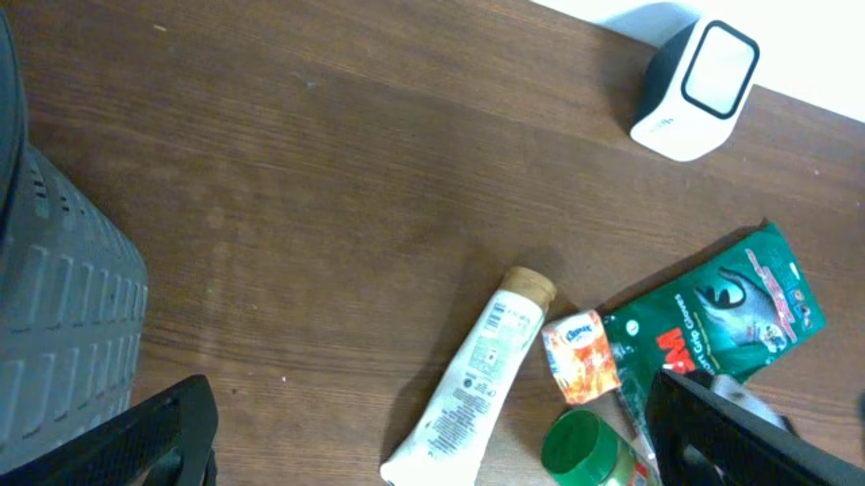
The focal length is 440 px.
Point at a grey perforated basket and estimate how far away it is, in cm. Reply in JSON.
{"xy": [73, 272], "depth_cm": 17.9}
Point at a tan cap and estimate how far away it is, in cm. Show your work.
Position in the image: (523, 281)
Edges: (507, 274), (553, 298)
Apparent size = √((553 - 507)² + (298 - 274)²) = 52 px
Real size ≈ 4.4 cm
Depth = focal length × real size / apparent size = 440 × 4.4 / 52 = 37.2 cm
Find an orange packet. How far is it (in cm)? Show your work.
Position in the image: (581, 359)
Edges: (567, 318), (593, 399)
Apparent size = √((593 - 567)² + (399 - 318)²) = 85 px
Real size ≈ 7.6 cm
Depth = focal length × real size / apparent size = 440 × 7.6 / 85 = 39.3 cm
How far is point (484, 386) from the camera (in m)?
0.356
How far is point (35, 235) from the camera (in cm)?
15.2
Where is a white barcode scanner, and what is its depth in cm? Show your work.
Position in the image: (698, 81)
Edges: (649, 66), (740, 111)
Apparent size = √((740 - 649)² + (111 - 66)²) = 102 px
Real size ≈ 10.6 cm
Depth = focal length × real size / apparent size = 440 × 10.6 / 102 = 45.7 cm
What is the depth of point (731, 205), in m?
0.526
